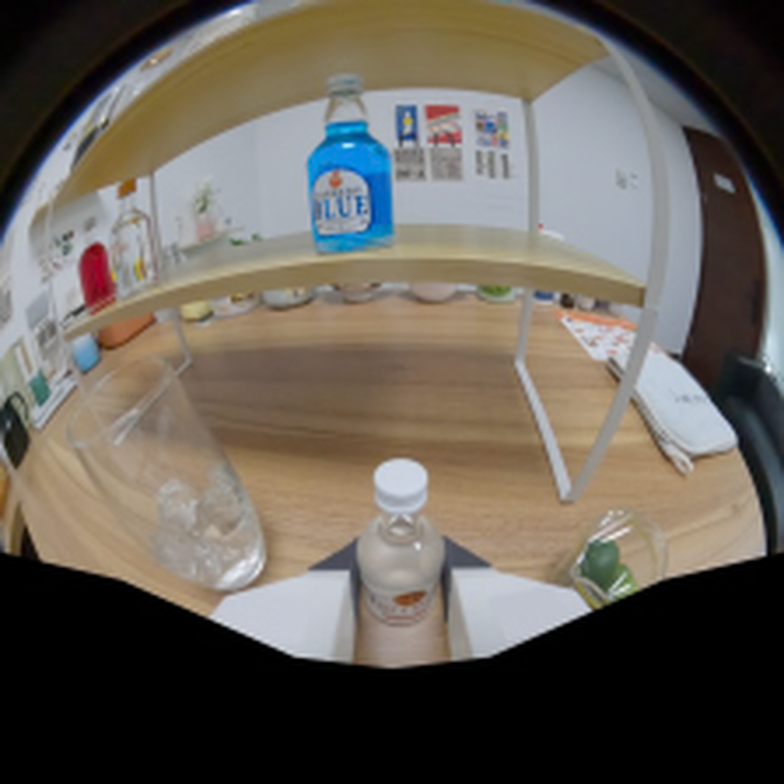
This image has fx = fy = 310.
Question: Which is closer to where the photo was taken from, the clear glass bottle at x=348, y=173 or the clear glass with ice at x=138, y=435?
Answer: the clear glass with ice

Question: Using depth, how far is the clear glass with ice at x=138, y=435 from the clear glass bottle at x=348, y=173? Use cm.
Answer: about 12.9 cm

